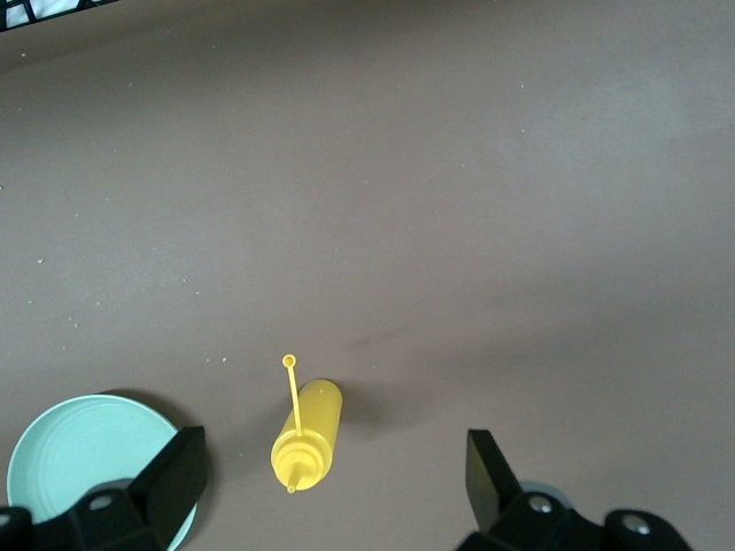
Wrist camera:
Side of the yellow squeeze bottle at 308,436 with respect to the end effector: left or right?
left
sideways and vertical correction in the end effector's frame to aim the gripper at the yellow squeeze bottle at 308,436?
3.6 cm to the left, 8.4 cm down
